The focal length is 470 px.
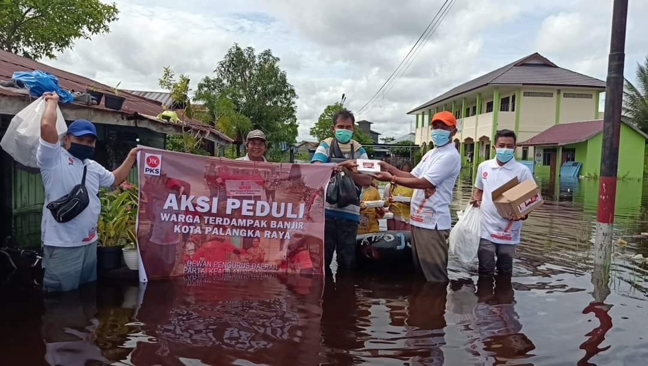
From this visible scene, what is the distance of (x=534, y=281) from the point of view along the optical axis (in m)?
5.66

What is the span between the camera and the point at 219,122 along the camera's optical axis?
15648 millimetres

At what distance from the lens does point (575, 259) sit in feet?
22.6

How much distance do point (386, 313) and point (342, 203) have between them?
1222 mm

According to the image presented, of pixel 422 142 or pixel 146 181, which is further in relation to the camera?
pixel 422 142

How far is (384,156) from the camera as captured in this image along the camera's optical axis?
4919 centimetres

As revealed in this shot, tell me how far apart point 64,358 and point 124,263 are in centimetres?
180

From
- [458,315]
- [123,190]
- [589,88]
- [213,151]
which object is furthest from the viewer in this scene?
[589,88]

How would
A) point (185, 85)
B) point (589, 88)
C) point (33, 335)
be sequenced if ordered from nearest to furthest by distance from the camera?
1. point (33, 335)
2. point (185, 85)
3. point (589, 88)

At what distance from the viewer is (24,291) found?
4.50m

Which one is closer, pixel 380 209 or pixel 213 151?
pixel 380 209

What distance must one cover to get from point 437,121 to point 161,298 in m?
3.19

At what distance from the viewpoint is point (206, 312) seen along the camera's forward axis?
4.13 m

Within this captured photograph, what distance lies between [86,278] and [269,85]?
20.6 meters

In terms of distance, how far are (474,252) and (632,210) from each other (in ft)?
32.7

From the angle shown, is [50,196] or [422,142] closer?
[50,196]

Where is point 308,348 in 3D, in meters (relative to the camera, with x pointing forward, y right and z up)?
(3.54, -0.12, -1.25)

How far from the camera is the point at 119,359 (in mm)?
3211

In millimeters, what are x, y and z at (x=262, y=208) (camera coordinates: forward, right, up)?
(5074, -664, -279)

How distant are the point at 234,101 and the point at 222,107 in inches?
222

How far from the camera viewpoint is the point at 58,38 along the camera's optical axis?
749 inches

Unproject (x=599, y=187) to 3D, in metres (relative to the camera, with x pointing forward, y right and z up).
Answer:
(5.54, 3.25, -0.06)

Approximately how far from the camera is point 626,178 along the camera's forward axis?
2694cm
